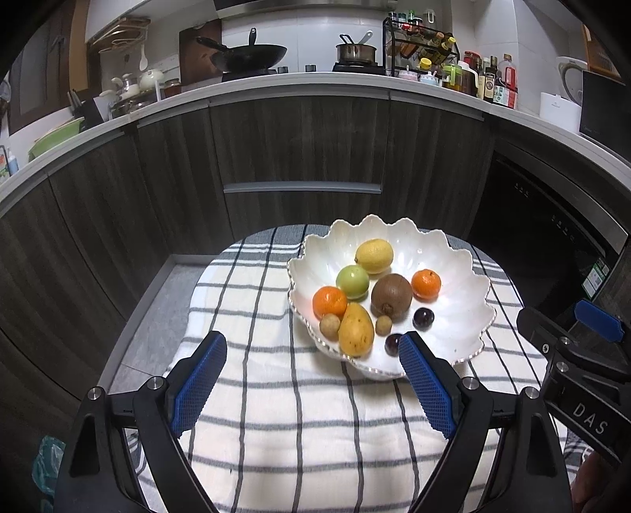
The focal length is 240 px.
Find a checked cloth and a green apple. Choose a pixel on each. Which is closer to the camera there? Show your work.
Checked cloth: at (275, 394), depth: about 24.8 cm
Green apple: at (352, 280), depth: about 32.4 cm
Compare the depths: 24.8 < 32.4
Answer: checked cloth
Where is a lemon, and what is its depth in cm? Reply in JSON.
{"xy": [375, 255], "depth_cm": 34.9}
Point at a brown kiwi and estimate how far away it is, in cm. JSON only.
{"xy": [391, 294], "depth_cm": 29.4}
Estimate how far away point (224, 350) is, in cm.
10.6
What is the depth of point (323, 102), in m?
0.623
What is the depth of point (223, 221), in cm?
94.8
